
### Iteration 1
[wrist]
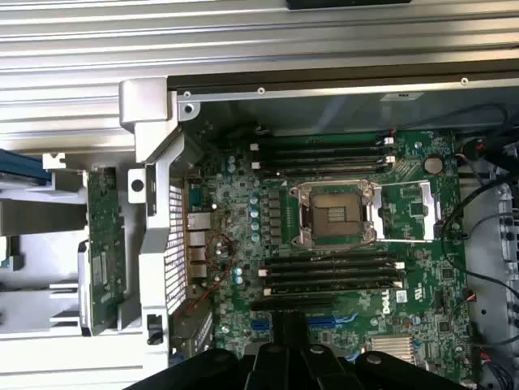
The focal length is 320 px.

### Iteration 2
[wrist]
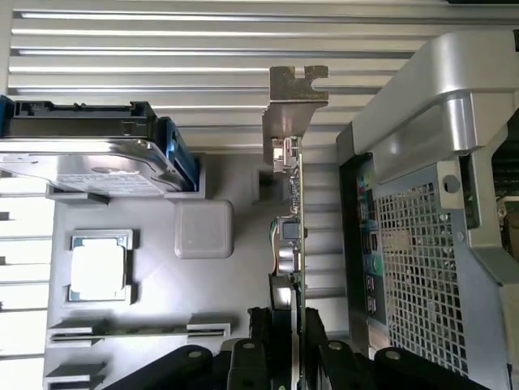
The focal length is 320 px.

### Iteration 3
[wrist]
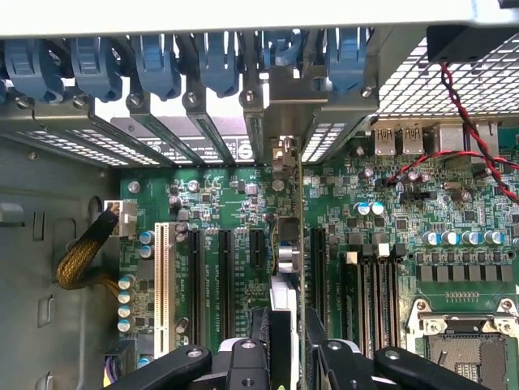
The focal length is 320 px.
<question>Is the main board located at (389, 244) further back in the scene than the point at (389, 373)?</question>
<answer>Yep.</answer>
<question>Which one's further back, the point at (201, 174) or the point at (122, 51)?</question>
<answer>The point at (201, 174).</answer>
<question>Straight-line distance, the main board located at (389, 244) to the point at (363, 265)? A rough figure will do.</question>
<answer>22 mm.</answer>
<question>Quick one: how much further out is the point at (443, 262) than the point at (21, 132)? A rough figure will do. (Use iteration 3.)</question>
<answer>85 mm.</answer>
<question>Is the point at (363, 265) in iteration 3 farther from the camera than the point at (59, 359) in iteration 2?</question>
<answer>Nope.</answer>
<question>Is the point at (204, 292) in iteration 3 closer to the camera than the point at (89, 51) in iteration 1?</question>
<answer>Yep.</answer>
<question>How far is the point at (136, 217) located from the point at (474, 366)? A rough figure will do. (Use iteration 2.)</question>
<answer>264 mm.</answer>
